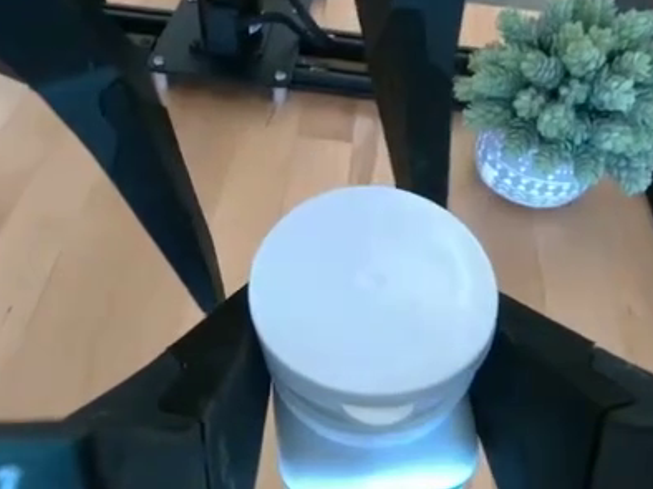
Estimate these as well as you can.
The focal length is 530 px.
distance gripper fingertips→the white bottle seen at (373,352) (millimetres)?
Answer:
About 32mm.
